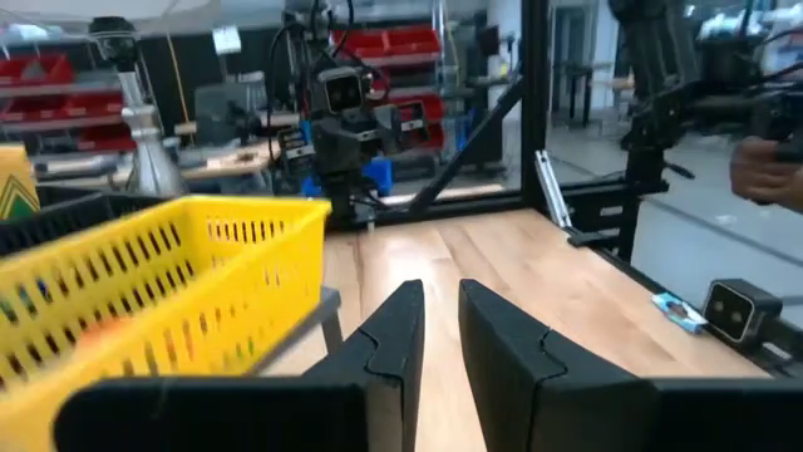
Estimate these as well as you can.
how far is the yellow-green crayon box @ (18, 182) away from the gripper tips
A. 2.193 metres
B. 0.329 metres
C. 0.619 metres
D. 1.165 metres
B.
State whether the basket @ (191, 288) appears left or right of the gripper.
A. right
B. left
B.
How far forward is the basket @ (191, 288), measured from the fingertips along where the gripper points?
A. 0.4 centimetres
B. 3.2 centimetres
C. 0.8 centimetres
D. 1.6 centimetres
B.
